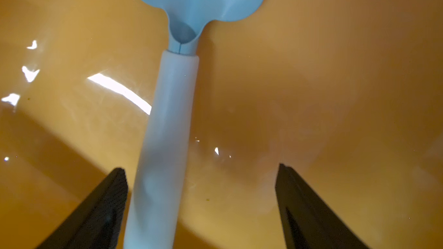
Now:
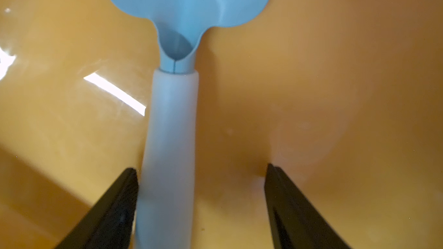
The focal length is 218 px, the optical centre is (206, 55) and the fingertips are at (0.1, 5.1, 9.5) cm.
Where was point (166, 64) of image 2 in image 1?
[173, 46]
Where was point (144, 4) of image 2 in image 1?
out of view
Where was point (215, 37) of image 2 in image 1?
[215, 29]
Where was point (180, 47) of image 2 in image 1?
[186, 34]
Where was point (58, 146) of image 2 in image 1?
[84, 122]
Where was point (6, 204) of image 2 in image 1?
[41, 170]
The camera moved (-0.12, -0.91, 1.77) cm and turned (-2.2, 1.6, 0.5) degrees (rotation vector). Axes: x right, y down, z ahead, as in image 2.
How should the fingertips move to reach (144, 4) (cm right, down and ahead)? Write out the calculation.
In image 1: out of view, so can't triangulate
Depth by eye ≈ 8.6 cm
Right of the camera = (x - centre x) · depth / focal length = (144 - 206) · 8.6 / 218 = -2.4 cm
Down from the camera = (y - centre y) · depth / focal length = (4 - 55) · 8.6 / 218 = -2.0 cm
Offset = (right, down, depth) - fingertips = (-2.4, -2.0, 8.6) - (0.1, 5.1, 9.5) = (-2.5, -7.1, -0.9) cm
Between the fingers? no
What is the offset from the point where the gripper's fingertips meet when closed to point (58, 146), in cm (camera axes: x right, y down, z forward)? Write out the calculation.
In image 1: (84, 122)
Lens distortion: small
Without the rotation = (84, 122) rotated by (2.2, -1.6, -0.5) degrees = (78, 115)
Shift in y = 115 - 146 = -31 px
Pixels from centre = 115 - 55 = 60 px
Depth = (focal length · move down - pixels from centre · move ahead) / shift = (218 · (-0.91) - 60 · 1.77) / (-31) = (-198.38 - 106.2) / (-31) = -304.58 / (-31) = 9.8 cm
Right of the camera ≈ -6.7 cm
Down from the camera ≈ 3.8 cm
Offset = (right, down, depth) - fingertips = (-6.7, 3.8, 9.8) - (0.1, 5.1, 9.5) = (-6.8, -1.3, 0.3) cm
Between the fingers? no
